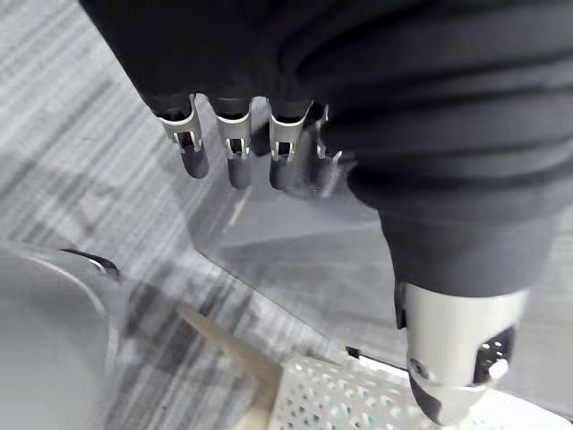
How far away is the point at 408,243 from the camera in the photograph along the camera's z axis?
71mm

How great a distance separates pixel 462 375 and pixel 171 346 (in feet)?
1.916

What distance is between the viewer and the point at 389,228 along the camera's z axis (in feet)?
0.241

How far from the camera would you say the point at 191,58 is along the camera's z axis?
69 mm

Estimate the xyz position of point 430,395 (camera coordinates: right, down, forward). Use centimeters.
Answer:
(5.3, 6.6, 10.5)

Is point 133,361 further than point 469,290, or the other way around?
point 133,361

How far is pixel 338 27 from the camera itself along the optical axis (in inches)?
1.95

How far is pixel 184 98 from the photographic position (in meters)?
0.110

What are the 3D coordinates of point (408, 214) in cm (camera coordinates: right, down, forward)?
(2.7, -0.2, 6.3)

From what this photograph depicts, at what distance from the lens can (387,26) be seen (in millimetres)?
45

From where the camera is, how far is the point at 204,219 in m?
0.608

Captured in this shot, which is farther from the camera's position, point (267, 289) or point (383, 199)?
point (267, 289)

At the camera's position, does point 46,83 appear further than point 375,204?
Yes

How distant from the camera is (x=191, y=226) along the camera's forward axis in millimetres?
591

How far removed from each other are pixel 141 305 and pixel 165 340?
85 millimetres

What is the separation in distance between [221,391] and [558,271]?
628mm

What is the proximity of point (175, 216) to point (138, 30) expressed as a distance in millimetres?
558

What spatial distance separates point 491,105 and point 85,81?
26.80 inches

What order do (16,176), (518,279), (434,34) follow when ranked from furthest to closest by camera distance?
(16,176), (518,279), (434,34)

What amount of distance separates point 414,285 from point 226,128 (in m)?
0.124

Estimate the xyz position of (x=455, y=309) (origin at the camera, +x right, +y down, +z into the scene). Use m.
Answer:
(0.044, 0.023, 0.074)

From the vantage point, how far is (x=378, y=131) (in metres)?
0.057

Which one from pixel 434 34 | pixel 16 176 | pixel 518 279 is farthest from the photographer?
pixel 16 176
